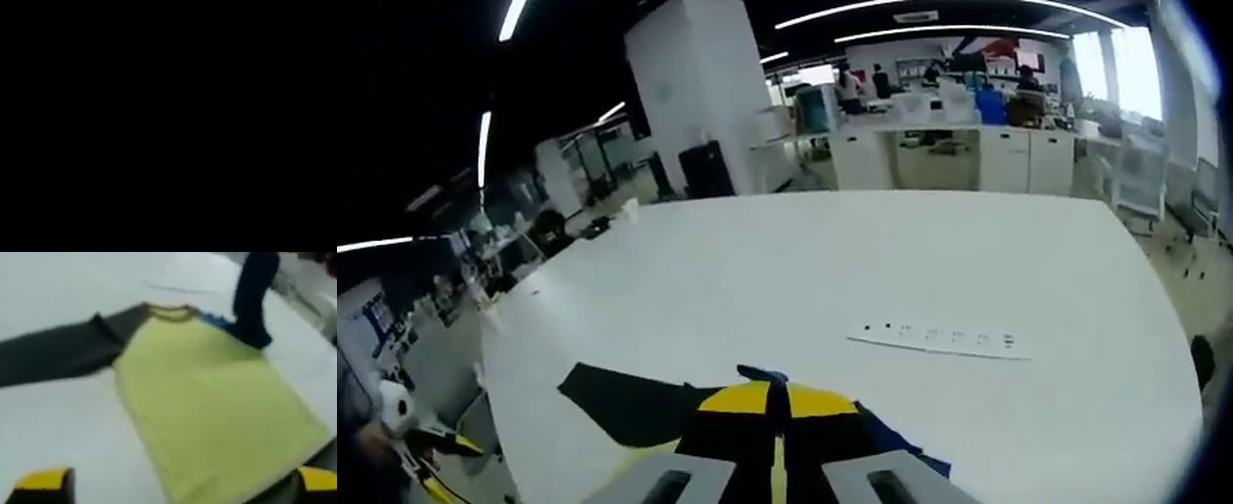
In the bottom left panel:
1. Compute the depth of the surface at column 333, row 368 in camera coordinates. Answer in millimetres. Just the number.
664
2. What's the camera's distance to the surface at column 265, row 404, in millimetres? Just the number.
417
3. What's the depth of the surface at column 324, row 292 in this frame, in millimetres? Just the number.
3927
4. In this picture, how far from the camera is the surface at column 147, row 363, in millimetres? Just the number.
399
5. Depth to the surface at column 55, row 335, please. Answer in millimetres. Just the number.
375
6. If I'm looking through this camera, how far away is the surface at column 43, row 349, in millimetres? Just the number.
343
